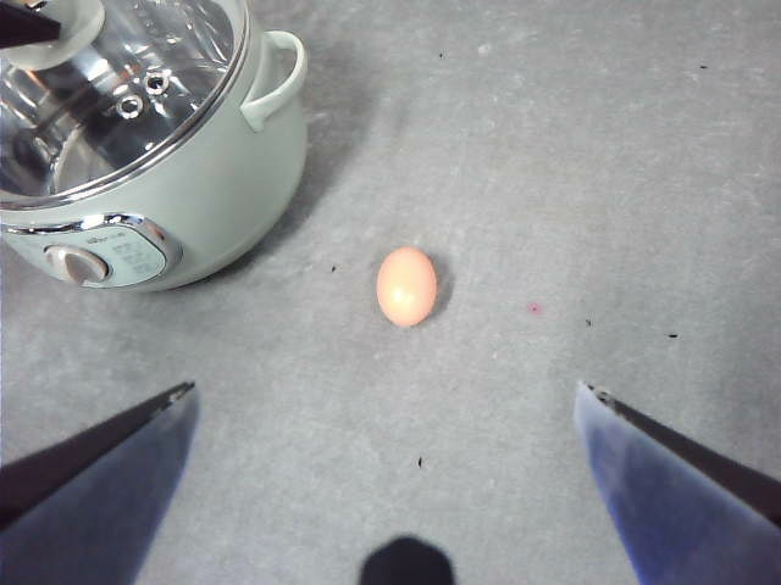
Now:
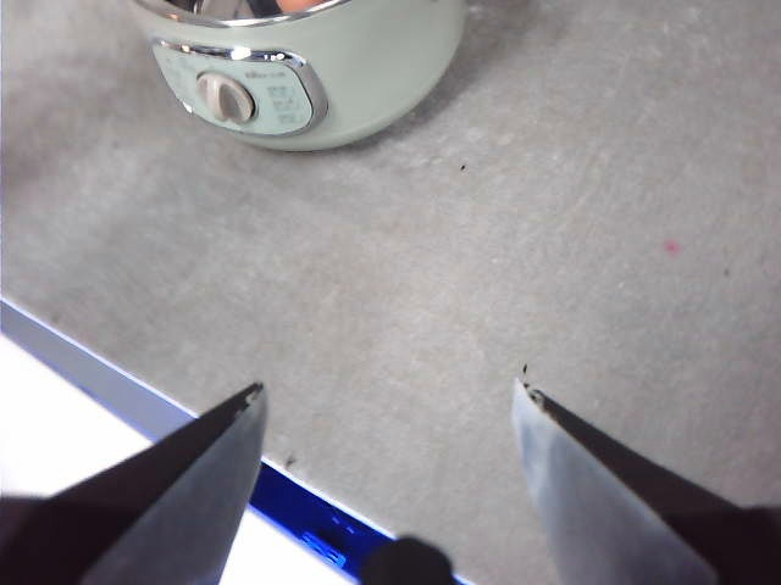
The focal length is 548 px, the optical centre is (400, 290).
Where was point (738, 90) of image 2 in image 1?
[570, 144]
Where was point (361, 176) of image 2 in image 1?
[238, 297]
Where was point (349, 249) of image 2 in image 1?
[235, 374]
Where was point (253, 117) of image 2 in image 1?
[108, 274]
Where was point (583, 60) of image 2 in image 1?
[427, 144]
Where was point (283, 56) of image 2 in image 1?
[120, 218]
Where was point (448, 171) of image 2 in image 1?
[320, 275]
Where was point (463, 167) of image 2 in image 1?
[333, 269]
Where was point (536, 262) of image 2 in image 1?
[414, 350]
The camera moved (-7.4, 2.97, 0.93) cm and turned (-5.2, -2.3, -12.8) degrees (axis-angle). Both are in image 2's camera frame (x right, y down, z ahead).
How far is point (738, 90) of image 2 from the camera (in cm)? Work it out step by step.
Same point in image 1: (570, 144)
Lens distortion: small
Corrected for the turn = (570, 144) rotated by (5.2, 2.3, 12.8) degrees = (634, 133)
Shift in x = 634 - 738 = -104 px
Pixels from centre = 634 - 400 = 234 px
Depth = (focal length · move right - pixels from centre · move ahead) / shift = (548 · (-7.4) - 234 · 0.93) / (-104) = (-4055.2 - 217.62) / (-104) = -4272.82 / (-104) = 41.1 cm
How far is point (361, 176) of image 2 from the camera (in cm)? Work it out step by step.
Same point in image 1: (238, 297)
Lens distortion: small
Corrected for the turn = (238, 297) rotated by (5.2, 2.3, 12.8) degrees = (269, 214)
Shift in x = 269 - 361 = -92 px
Pixels from centre = 269 - 400 = -131 px
Depth = (focal length · move right - pixels from centre · move ahead) / shift = (548 · (-7.4) - (-131) · 0.93) / (-92) = (-4055.2 - (-121.83)) / (-92) = -3933.37 / (-92) = 42.8 cm
